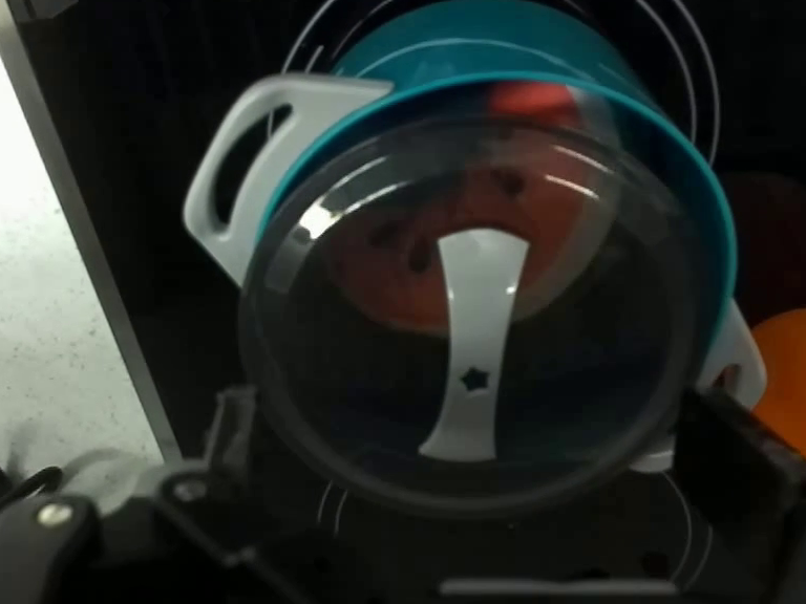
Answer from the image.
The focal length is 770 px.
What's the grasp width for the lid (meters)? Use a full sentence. In reality, the lid is 0.102 m wide.
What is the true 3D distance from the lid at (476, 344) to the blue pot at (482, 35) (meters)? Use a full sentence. The blue pot lies at a distance from the lid of about 0.070 m.
